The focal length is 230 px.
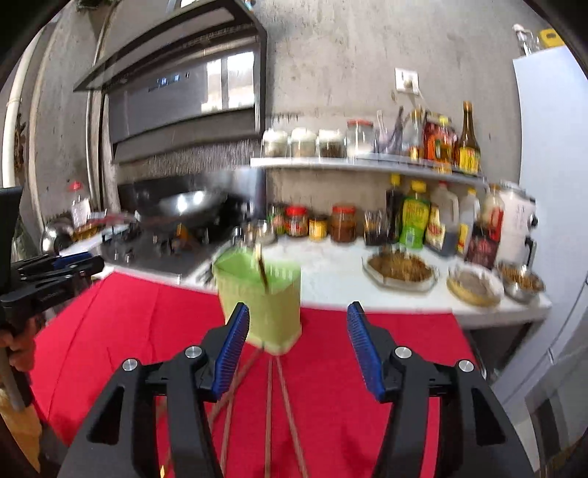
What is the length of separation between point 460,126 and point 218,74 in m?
0.92

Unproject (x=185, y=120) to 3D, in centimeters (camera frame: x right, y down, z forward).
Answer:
(-45.6, -53.9, 74.0)

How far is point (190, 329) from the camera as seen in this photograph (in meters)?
0.40

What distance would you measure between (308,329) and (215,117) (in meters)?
0.81

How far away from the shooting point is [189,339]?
1.240ft

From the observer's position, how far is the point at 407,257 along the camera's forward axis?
2.016 feet

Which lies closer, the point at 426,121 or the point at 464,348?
the point at 464,348

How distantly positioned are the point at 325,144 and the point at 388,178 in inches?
10.35

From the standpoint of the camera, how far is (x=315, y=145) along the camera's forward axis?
0.67 m

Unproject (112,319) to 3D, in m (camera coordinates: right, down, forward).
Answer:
(-0.441, 0.163, 0.391)

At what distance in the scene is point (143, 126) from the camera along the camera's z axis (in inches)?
29.59

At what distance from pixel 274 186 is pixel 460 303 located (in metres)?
0.74

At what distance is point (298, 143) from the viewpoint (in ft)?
2.17

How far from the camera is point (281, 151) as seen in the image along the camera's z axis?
27.42 inches

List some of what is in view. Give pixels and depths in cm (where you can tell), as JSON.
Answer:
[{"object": "wok", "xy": [184, 206], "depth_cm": 84.5}, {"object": "chopstick", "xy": [262, 268]}, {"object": "holder", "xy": [261, 294], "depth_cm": 32.2}]

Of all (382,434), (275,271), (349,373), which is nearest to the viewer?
(382,434)

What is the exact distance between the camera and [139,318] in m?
0.41

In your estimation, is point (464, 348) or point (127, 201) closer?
point (464, 348)
